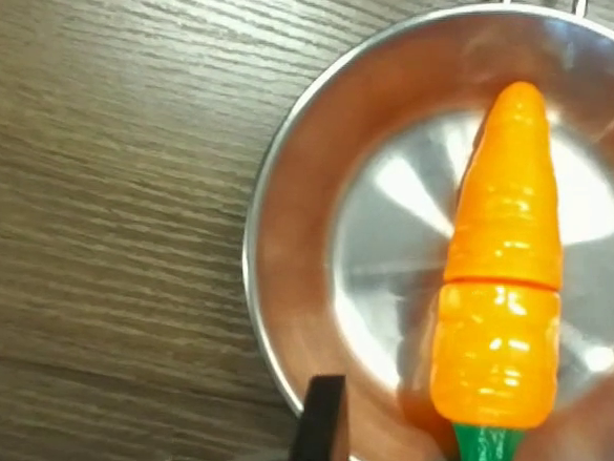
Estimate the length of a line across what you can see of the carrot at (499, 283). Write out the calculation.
Physical size ≈ 3.1 cm
Edge pixels: (445, 281), (559, 287)
Size in the image = √((559 − 445)² + (287 − 281)²) = 114 px
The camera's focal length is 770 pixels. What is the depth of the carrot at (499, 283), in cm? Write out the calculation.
Depth = focal length × physical size ÷ size in the image = 770 × 3.1 ÷ 114 = 20.9 cm
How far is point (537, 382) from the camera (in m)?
0.205
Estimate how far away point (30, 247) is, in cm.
22.7
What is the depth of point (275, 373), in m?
0.208
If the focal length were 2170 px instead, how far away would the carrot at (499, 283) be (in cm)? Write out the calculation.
Depth = focal length × physical size ÷ size in the image = 2170 × 3.1 ÷ 114 = 59.0 cm
